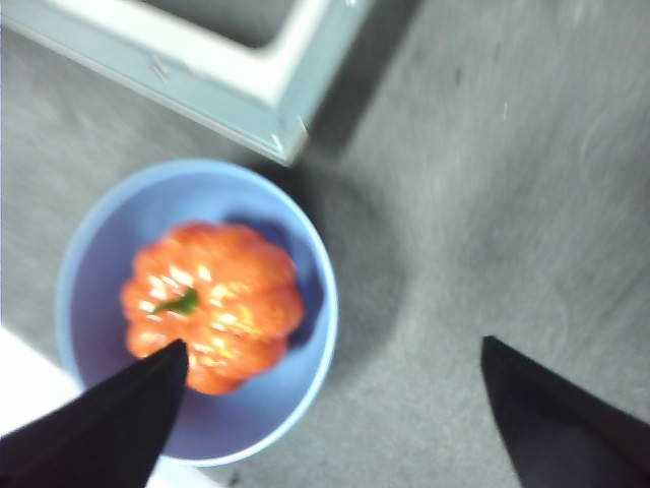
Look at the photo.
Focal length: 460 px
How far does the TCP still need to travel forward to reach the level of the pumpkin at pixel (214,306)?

around 7.1 centimeters

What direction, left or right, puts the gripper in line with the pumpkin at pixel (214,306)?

left

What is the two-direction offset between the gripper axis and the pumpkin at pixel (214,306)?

5.2 centimeters to the left, 2.6 centimeters down

